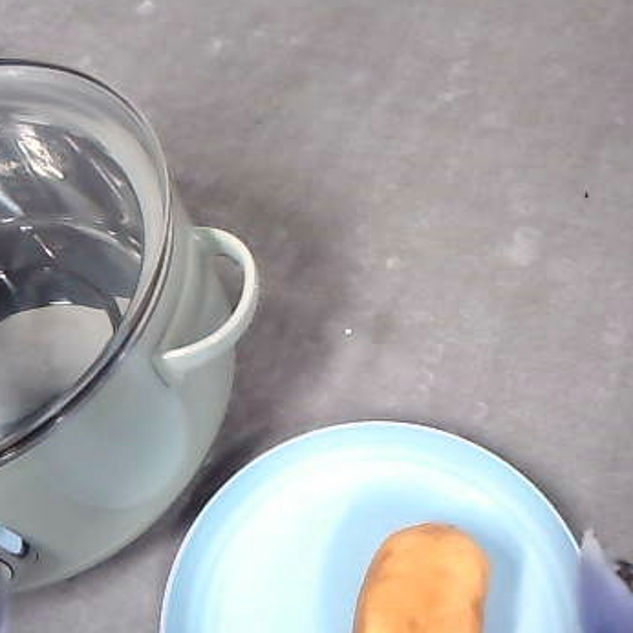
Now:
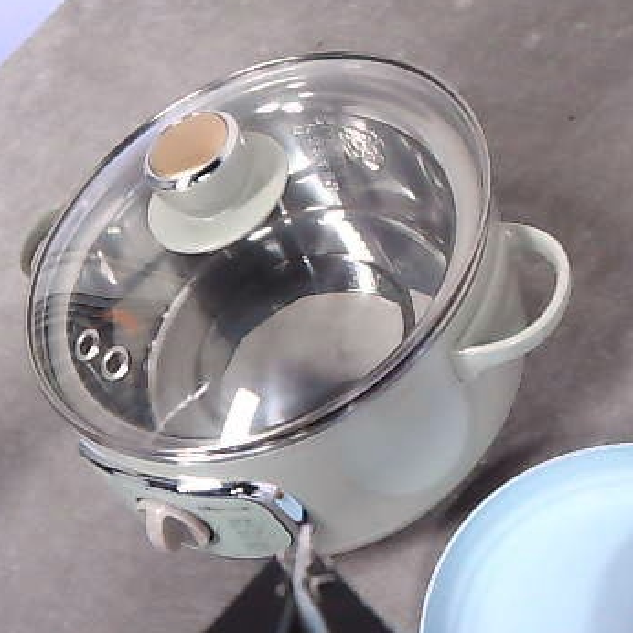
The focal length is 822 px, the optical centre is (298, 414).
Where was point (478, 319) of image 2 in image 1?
[176, 321]
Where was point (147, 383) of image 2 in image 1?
out of view
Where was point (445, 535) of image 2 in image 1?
[179, 539]
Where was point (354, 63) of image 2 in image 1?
[16, 69]
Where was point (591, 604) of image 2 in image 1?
[320, 581]
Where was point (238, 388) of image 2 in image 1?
out of view
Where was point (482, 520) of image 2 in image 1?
[211, 519]
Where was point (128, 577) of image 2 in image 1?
out of view
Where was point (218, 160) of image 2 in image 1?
out of view
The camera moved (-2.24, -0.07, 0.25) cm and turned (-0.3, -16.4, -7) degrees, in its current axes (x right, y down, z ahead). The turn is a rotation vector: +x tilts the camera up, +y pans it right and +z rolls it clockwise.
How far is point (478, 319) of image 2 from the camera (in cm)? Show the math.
Match in image 1: (176, 321)
Lens distortion: small
Without the rotation = (176, 321) rotated by (0.3, 16.4, 7) degrees = (425, 317)
Shift in x = 425 - 478 = -53 px
Pixels from centre = 425 - 298 = 127 px
Depth = (focal length * move right - pixels from centre * move ahead) / shift = (822 * (-2.24) - 127 * 0.25) / (-53) = (-1841.28 - 31.75) / (-53) = -1873.03 / (-53) = 35.3 cm
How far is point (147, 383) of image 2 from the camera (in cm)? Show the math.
Match in image 1: out of view, so can't triangulate
Depth ≈ 46.9 cm
